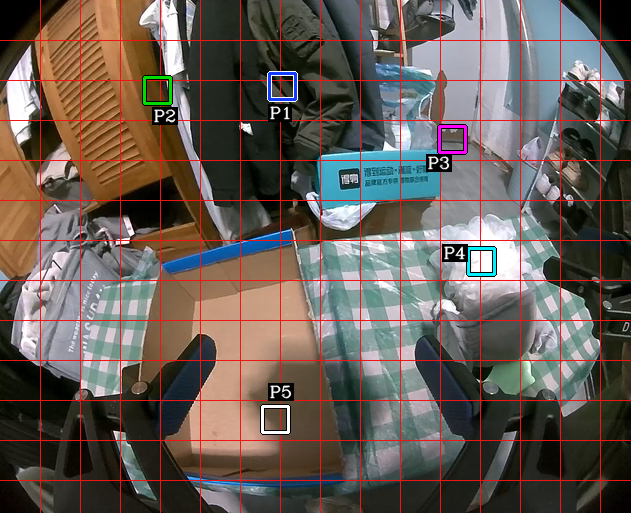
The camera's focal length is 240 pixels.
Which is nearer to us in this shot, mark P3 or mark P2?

Mark P2, it seems.

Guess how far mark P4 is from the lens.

About 0.285 m from the camera.

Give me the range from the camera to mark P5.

Looks like 0.276 m.

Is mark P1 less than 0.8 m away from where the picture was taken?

Yes

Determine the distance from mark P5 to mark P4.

Approximately 0.361 m.

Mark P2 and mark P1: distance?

approx 0.391 m

